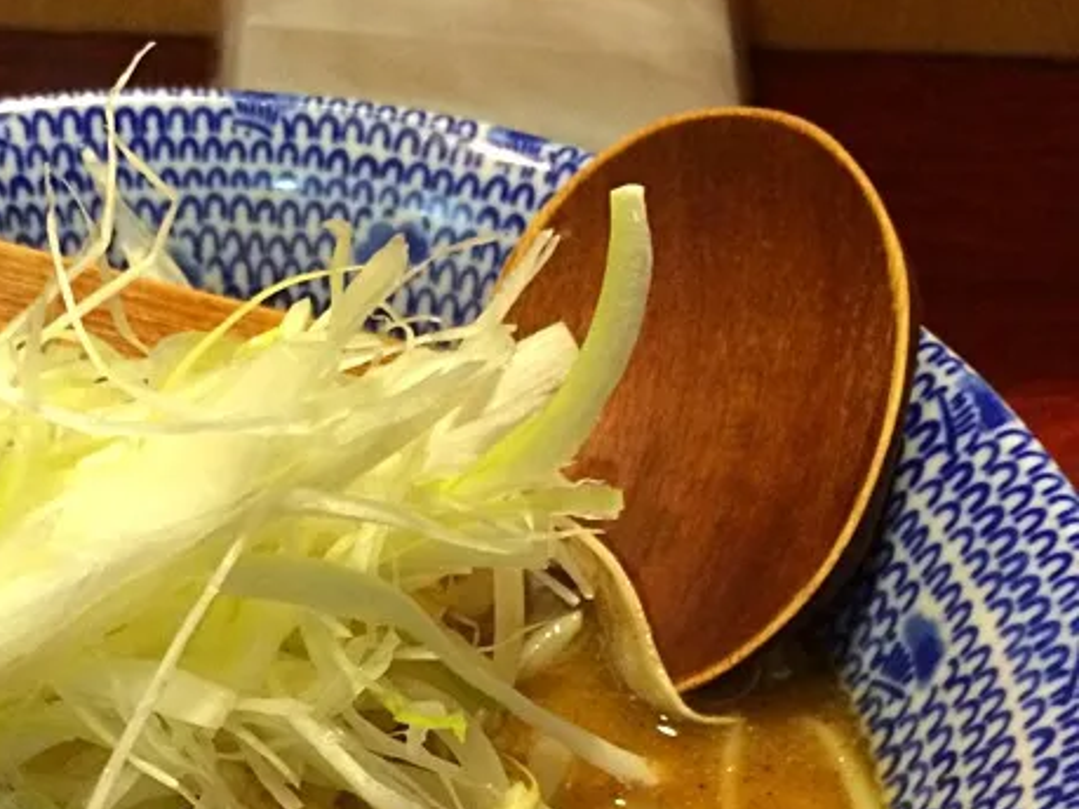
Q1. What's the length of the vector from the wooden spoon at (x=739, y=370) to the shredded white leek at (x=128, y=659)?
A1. around 9.6 cm

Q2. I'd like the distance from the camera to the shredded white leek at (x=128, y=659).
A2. around 28.4 cm

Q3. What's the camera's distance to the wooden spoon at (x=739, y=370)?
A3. around 33.1 cm

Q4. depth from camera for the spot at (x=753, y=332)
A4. around 33.0 cm

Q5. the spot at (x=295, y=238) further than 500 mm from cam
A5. no

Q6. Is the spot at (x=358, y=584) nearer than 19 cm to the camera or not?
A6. no

